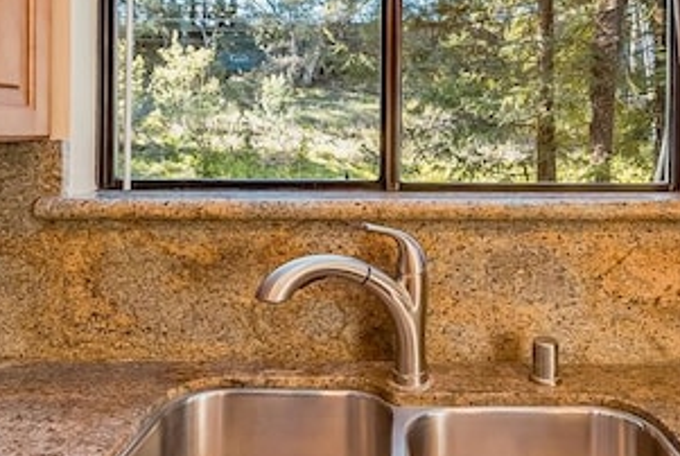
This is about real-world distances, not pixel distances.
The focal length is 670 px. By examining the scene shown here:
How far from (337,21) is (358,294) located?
0.54m

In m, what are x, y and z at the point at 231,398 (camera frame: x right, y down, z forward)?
(-0.17, 0.26, 1.12)

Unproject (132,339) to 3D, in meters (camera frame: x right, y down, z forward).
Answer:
(-0.35, 0.18, 1.21)

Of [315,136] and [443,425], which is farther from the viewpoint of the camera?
[315,136]

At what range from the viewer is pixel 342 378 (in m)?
1.11

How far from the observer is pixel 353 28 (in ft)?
4.23

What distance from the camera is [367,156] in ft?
4.35

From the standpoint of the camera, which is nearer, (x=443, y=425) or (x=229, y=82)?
(x=443, y=425)

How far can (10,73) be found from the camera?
1039 millimetres

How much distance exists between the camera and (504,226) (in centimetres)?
113

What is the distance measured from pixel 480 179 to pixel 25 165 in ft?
2.71

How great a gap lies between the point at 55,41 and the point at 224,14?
0.31 meters

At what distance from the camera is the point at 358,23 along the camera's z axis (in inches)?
50.6

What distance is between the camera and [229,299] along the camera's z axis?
119cm

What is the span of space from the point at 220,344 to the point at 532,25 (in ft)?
2.74

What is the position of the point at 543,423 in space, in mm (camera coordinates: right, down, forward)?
(310, 289, 1024)

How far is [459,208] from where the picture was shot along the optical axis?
1117 mm

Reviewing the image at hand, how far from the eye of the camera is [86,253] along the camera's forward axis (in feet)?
3.95

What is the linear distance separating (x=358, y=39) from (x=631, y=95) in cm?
56

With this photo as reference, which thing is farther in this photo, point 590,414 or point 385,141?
point 385,141

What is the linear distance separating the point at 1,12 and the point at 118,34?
1.10 feet
